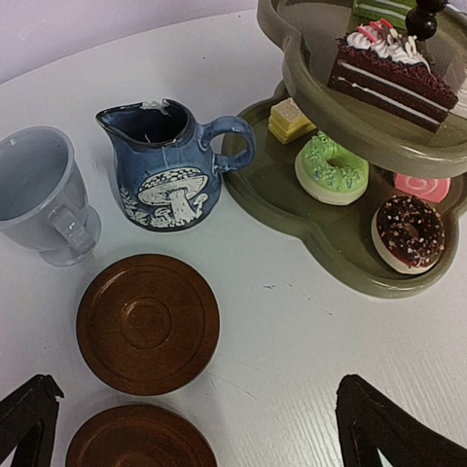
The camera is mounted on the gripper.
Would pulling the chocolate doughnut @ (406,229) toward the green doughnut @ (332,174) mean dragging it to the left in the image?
Yes
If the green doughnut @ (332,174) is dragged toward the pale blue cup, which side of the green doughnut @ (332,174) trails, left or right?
Right
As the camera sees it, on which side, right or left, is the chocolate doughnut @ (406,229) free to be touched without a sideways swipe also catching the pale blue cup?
Right
